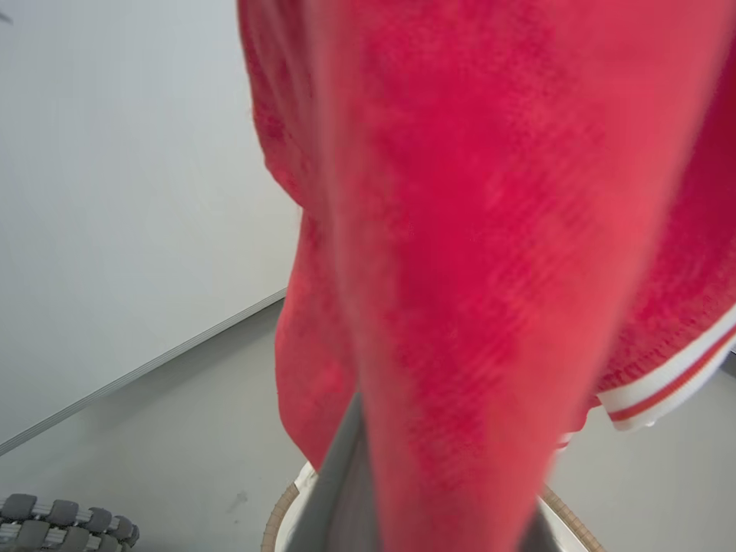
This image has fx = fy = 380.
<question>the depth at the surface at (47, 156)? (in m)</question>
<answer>Roughly 0.382 m.</answer>
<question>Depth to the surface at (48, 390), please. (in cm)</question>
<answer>Roughly 51.0 cm.</answer>
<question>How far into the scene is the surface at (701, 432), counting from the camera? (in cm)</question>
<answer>Roughly 48.0 cm.</answer>
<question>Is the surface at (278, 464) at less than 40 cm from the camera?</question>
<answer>No.</answer>
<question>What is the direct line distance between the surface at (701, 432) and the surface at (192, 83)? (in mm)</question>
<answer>Roughly 796 mm.</answer>
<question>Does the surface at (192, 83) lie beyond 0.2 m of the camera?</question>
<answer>Yes.</answer>
